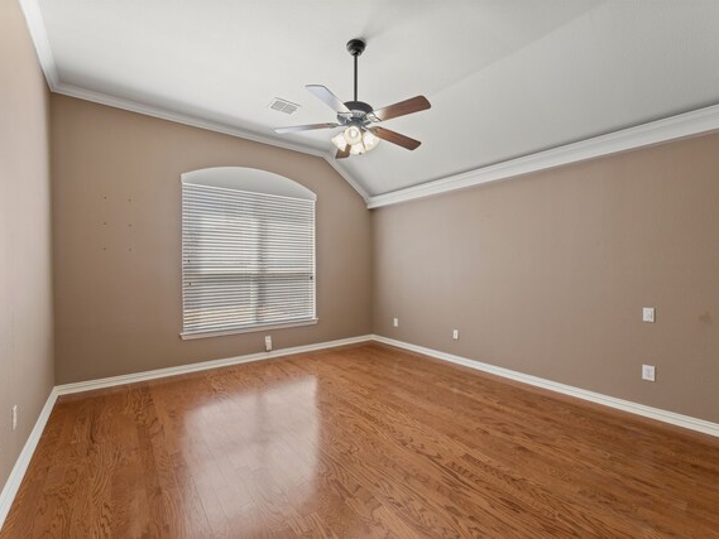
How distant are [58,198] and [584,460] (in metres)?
5.00

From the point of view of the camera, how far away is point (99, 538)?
5.36ft

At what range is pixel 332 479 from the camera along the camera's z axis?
6.77 feet

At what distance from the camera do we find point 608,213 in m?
3.14

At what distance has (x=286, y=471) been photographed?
2.16 meters

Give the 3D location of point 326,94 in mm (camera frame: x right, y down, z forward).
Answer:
(-219, -1180, 2281)

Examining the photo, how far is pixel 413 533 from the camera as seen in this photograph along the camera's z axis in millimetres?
1627

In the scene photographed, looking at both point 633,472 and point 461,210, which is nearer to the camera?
point 633,472

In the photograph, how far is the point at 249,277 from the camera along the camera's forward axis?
4587 mm

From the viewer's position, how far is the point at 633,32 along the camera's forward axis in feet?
7.46

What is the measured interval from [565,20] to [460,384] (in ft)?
11.0

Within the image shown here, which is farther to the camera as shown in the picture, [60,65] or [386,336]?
[386,336]

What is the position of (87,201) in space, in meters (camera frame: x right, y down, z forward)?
(-2.76, -0.69, 3.52)

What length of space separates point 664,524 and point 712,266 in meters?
2.02

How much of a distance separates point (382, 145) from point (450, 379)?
3.10 meters

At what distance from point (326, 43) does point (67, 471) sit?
3.50m

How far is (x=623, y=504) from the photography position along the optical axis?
180 centimetres

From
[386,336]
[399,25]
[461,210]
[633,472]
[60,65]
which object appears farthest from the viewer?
[386,336]

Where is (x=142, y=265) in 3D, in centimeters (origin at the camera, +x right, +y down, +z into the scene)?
(-240, -4, 382)

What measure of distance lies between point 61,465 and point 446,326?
400cm

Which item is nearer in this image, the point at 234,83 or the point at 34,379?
the point at 34,379

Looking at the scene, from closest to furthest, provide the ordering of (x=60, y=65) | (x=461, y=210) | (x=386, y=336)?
(x=60, y=65) → (x=461, y=210) → (x=386, y=336)

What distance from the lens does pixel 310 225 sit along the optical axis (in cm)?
514
